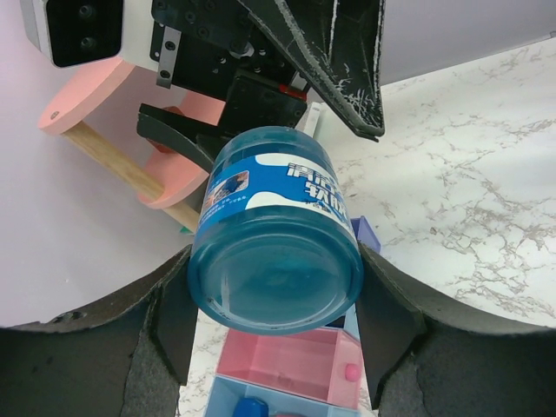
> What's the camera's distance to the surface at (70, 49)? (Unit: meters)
0.180 meters.
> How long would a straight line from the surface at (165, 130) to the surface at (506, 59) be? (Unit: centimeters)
61.3 centimeters or so.
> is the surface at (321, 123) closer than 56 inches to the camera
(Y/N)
Y
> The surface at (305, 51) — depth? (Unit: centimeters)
The camera is 13.5 centimeters from the surface at (305, 51).
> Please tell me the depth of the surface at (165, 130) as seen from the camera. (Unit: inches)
8.5 inches or so.
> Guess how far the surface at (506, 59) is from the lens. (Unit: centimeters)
It's roughly 57.3 centimeters from the lens.
